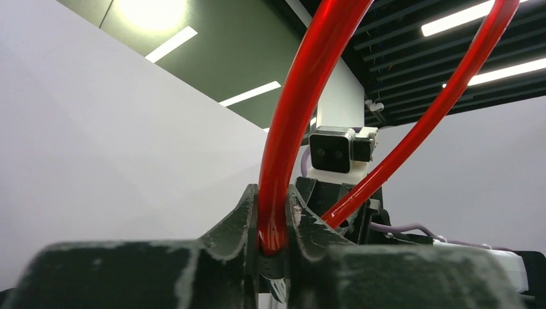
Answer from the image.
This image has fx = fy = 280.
Please determine whether the spot at x=454, y=215 is closer to the camera than the spot at x=240, y=183.
(1) Yes (2) No
Answer: 1
Estimate, in the real 3D scene, the distance from the spot at x=326, y=237 to the spot at x=63, y=55.
(1) 1.658 m (2) 0.421 m (3) 0.835 m (4) 3.291 m
Answer: 3
Estimate the distance between the camera and the spot at x=249, y=25.
(1) 0.586 m (2) 1.548 m (3) 0.952 m (4) 2.517 m
Answer: 2
Depth of the spot at x=33, y=223 minus depth of the spot at x=326, y=237?
(1) 0.251 m (2) 0.494 m
Answer: 2
What is the depth value of the spot at x=63, y=55?
(1) 0.667 m (2) 2.201 m (3) 1.212 m
Answer: 1
Please determine how far apart the spot at x=249, y=25 and the spot at x=189, y=76 are.
(1) 1.034 m (2) 0.556 m
Answer: 2
